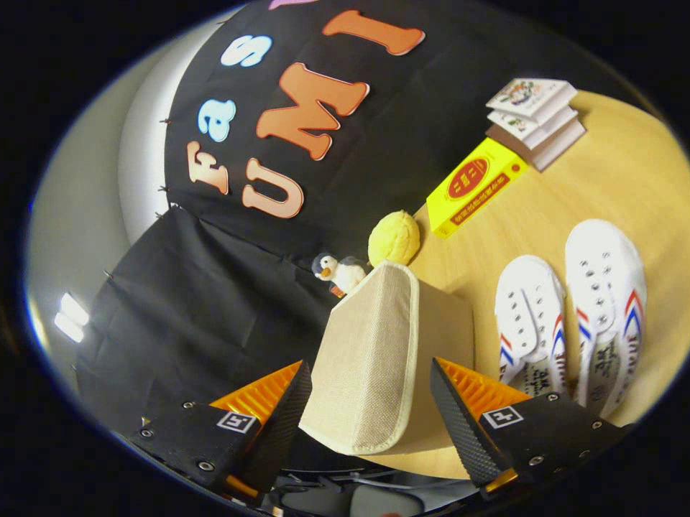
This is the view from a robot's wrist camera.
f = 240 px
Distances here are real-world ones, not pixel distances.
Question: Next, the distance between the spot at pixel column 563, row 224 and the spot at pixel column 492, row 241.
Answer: 0.120 meters

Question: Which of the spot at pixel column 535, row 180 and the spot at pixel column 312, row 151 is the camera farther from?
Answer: the spot at pixel column 312, row 151

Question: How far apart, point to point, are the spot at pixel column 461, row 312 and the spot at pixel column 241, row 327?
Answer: 0.943 meters

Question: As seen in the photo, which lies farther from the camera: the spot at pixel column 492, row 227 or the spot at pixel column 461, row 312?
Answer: the spot at pixel column 492, row 227

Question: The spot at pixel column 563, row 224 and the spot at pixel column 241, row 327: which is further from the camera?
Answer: the spot at pixel column 241, row 327

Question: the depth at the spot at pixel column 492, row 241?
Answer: 0.294 meters

